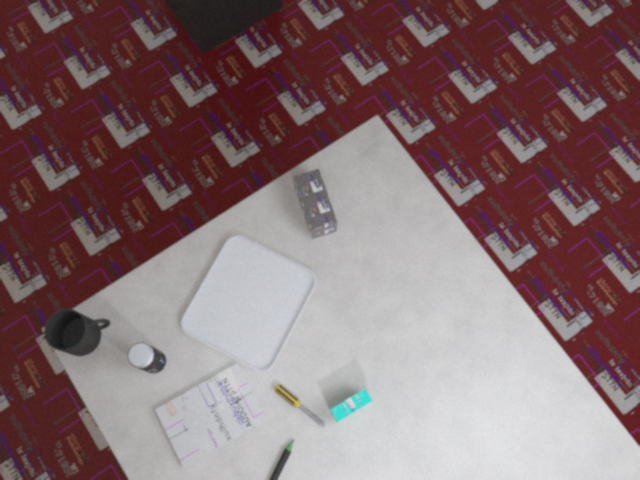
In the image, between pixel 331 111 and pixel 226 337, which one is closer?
pixel 226 337

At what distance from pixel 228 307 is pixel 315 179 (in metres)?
0.352

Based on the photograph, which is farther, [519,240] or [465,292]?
[519,240]

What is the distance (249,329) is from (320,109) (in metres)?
1.205

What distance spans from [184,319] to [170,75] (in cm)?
131.1

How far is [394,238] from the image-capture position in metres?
1.570

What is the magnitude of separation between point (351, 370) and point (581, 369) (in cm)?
109.5

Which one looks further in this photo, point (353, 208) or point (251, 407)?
point (353, 208)

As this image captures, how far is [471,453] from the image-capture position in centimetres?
143.6

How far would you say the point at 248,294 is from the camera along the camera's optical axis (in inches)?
60.12

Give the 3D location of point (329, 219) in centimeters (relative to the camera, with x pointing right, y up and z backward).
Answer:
(2.1, 4.6, -150.1)

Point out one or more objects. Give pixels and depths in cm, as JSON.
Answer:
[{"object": "mug", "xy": [72, 330], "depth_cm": 150.1}, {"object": "screwdriver", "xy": [296, 403], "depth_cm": 144.4}]

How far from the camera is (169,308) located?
1.520m

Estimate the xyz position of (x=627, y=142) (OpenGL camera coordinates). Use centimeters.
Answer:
(112.7, 35.7, -245.2)

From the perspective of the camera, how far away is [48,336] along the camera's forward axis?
1.413m

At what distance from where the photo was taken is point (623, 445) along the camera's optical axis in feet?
4.731

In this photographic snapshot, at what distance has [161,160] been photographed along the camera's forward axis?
242.1cm

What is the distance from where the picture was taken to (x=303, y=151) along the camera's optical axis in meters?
2.434
